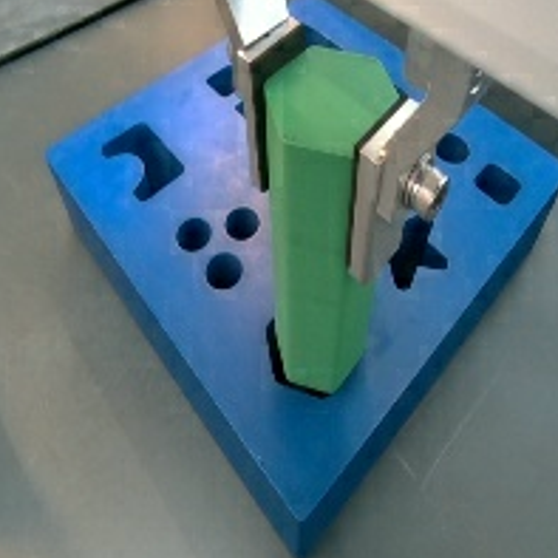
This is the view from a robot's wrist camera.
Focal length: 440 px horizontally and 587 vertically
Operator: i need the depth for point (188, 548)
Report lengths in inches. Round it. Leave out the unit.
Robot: 8
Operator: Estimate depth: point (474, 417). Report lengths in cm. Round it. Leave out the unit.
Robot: 24
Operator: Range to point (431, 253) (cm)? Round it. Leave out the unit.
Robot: 24
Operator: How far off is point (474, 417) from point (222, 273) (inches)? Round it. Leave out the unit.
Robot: 6
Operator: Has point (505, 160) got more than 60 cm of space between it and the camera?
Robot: no
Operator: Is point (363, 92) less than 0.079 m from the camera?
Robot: no
